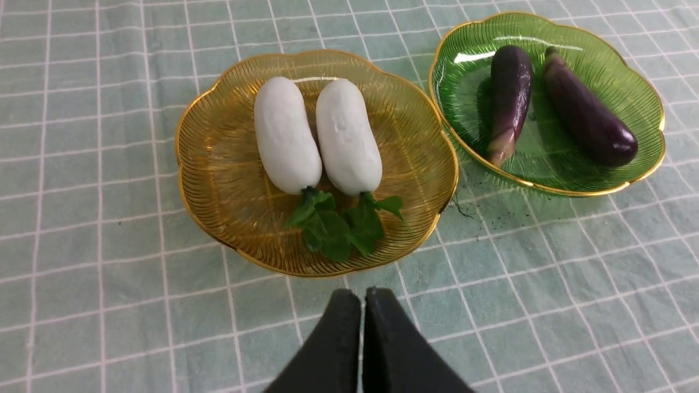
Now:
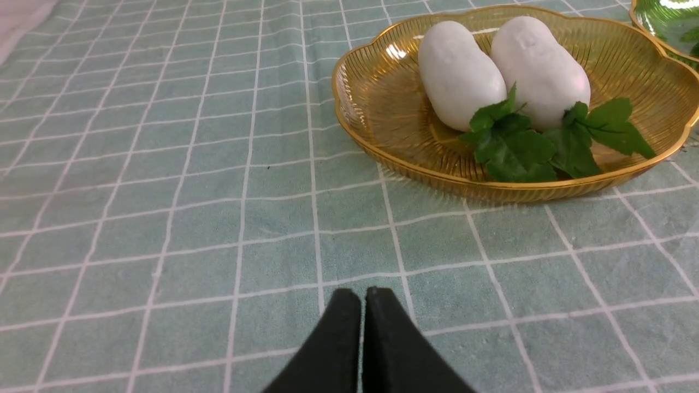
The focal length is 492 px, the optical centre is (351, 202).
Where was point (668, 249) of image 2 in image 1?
[413, 304]
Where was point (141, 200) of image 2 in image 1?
[0, 262]
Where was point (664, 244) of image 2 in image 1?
[411, 300]
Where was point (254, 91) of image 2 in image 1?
[98, 120]
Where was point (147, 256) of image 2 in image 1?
[17, 326]
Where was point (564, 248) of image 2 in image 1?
hidden
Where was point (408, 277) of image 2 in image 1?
[239, 337]
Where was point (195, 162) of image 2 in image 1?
[47, 215]
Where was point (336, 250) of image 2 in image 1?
[183, 314]
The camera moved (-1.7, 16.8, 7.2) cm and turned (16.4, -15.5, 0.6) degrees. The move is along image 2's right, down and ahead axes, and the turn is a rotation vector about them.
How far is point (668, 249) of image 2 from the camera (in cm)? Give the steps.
Match in image 1: (413, 304)
Lens distortion: small
With the camera's turn undone = (413, 304) rotated by (-16.4, 15.5, -0.6) degrees = (576, 480)
Parallax in y = 480 - 249 = 231 px
Pixels from centre = 480 - 202 = 278 px
Depth = (focal length * move down - pixels from centre * move ahead) / parallax = (492 * 16.8 - 278 * 7.2) / 231 = (8265.6 - 2001.6) / 231 = 6264 / 231 = 27.1 cm
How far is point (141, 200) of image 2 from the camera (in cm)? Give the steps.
Match in image 1: (0, 262)
Lens distortion: small
With the camera's turn undone = (0, 262) rotated by (-16.4, 15.5, -0.6) degrees = (156, 398)
Parallax in y = 398 - 200 = 198 px
Pixels from centre = 398 - 202 = 196 px
Depth = (focal length * move down - pixels from centre * move ahead) / parallax = (492 * 16.8 - 196 * 7.2) / 198 = (8265.6 - 1411.2) / 198 = 6854.4 / 198 = 34.6 cm
